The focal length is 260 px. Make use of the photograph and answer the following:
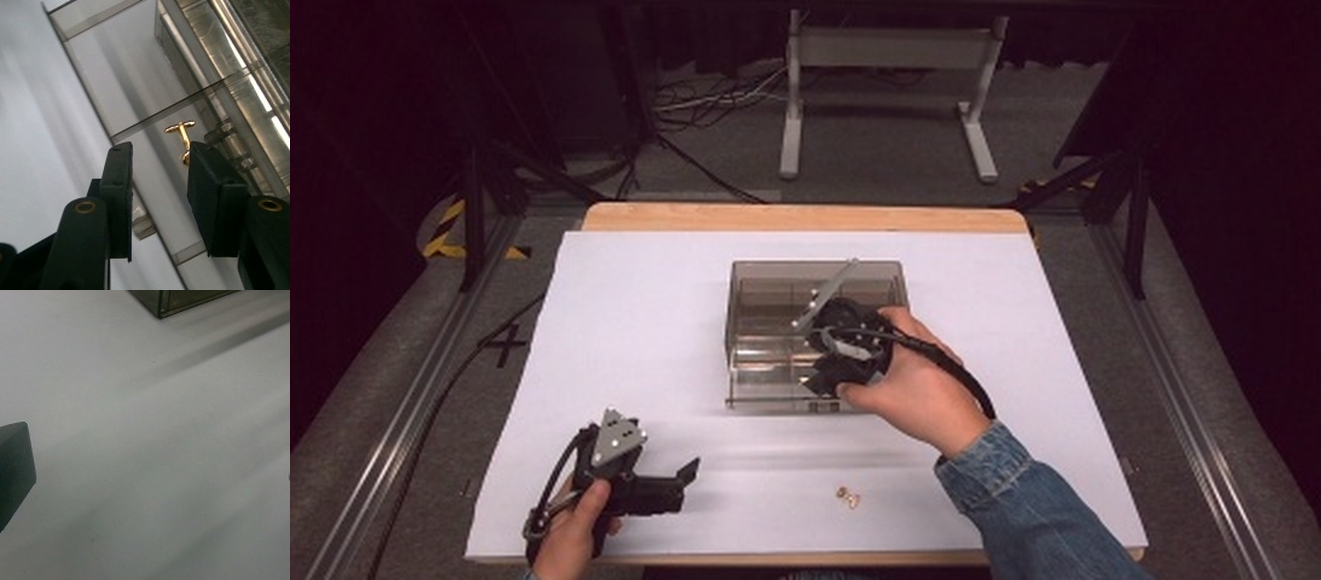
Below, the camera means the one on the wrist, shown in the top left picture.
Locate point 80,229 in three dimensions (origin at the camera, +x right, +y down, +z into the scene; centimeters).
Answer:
(-1.5, 1.9, 6.0)

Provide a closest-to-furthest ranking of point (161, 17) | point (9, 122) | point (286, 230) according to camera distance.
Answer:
1. point (286, 230)
2. point (161, 17)
3. point (9, 122)

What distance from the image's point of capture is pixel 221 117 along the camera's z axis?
0.532 feet

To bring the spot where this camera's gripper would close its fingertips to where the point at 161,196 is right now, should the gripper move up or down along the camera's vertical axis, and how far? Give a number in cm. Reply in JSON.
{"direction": "down", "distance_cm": 3.6}

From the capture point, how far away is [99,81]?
0.230 metres

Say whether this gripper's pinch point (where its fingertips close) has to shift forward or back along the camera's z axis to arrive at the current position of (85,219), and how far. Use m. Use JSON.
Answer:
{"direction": "back", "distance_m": 0.049}

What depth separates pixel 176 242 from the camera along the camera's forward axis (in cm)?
21.2

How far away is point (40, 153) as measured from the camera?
0.221 meters

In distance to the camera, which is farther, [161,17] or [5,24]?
[5,24]

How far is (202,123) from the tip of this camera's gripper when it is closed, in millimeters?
121

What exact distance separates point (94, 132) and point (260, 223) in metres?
0.178

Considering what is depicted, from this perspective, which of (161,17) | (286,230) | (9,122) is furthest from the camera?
(9,122)

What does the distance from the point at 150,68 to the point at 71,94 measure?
0.073 meters

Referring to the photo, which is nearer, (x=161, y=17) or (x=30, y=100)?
(x=161, y=17)

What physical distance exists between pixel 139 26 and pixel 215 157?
0.614 feet

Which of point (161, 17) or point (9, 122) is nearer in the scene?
point (161, 17)

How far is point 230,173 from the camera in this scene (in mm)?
78

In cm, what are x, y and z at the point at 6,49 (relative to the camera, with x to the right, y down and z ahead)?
(-12.6, -8.7, 23.4)

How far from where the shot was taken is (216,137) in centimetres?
18.9

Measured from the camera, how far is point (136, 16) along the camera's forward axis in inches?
9.36

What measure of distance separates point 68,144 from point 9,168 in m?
0.054

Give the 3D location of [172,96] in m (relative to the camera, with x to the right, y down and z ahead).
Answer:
(0.023, -0.042, 0.227)

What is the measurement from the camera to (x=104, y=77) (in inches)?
9.06

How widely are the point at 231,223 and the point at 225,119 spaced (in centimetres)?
9.5

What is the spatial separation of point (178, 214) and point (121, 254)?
14.4cm

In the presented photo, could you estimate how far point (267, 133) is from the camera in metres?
0.140

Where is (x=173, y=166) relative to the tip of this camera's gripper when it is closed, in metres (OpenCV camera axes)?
(0.017, 0.011, 0.107)
